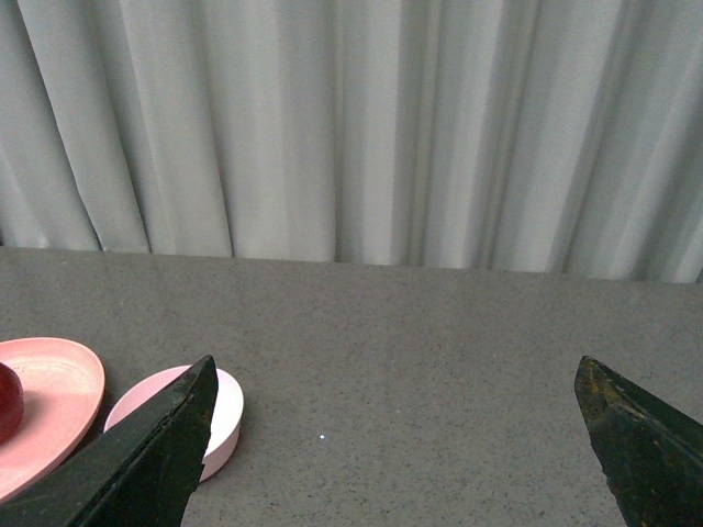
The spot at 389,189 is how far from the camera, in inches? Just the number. 26.5
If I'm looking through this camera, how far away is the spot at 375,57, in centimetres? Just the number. 58.2
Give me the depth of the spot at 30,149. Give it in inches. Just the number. 25.7
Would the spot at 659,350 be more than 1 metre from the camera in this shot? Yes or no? no
